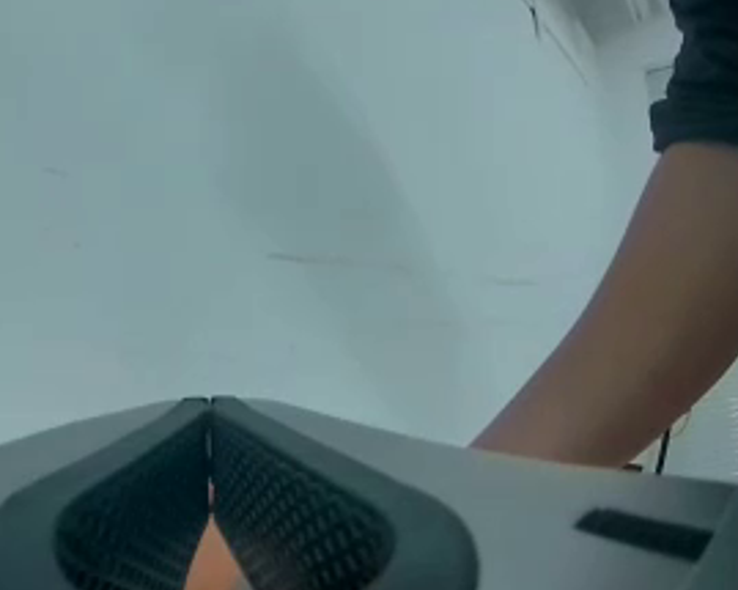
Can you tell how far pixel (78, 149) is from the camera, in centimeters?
34.2 centimeters

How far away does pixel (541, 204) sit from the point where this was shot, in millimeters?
1293 millimeters

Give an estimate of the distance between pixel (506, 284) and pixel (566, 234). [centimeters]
53.2 centimeters

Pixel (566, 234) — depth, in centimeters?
147.3 centimeters

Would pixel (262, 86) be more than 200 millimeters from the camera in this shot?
yes

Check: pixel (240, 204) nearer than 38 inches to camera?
yes

